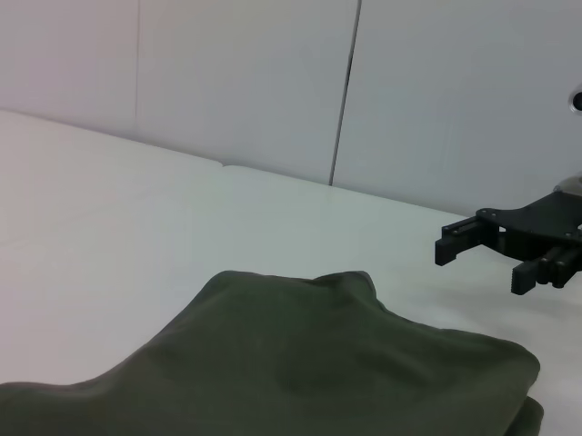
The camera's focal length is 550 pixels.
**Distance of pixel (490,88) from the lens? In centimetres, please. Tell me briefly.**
74.6 cm from the camera.

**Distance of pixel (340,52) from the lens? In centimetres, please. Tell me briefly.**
80.6 cm from the camera.

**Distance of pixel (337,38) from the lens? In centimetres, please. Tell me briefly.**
80.1 cm from the camera.

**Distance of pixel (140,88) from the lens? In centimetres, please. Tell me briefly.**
95.3 cm from the camera.

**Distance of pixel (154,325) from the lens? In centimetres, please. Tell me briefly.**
42.2 cm from the camera.

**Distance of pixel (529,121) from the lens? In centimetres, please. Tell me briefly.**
74.0 cm from the camera.

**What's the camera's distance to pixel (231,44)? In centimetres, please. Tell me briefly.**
Roughly 86.7 cm.

